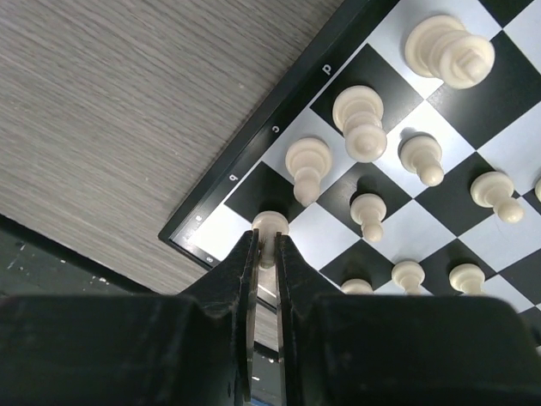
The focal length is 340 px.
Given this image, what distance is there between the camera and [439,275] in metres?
0.172

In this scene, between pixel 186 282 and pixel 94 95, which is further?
pixel 186 282

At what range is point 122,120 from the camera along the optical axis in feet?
0.549

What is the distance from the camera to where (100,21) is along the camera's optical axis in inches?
5.66

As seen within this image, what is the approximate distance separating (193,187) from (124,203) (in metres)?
0.045

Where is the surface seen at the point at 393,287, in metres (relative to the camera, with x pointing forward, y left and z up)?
(0.181, -0.066, -0.046)

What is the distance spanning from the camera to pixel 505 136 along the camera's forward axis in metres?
0.130

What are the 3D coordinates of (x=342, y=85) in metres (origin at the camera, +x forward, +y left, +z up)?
(0.129, -0.028, 0.045)

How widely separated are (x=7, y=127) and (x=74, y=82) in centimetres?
5.3

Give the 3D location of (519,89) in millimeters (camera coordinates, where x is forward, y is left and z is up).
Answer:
(121, -91, 42)

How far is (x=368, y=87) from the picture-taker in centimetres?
12.4

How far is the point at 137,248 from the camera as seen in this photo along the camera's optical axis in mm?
213

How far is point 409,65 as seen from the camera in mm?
120

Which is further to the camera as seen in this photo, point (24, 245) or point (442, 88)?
point (24, 245)

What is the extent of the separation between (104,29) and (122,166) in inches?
2.66

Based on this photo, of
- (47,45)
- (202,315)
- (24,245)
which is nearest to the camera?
(202,315)

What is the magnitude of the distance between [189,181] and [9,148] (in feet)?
0.339

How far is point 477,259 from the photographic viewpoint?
163mm

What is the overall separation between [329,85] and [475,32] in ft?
0.170

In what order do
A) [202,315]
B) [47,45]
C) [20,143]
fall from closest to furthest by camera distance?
[202,315] < [47,45] < [20,143]

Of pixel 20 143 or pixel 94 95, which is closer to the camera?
pixel 94 95

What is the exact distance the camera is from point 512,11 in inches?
4.30

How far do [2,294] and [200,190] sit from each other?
206 millimetres
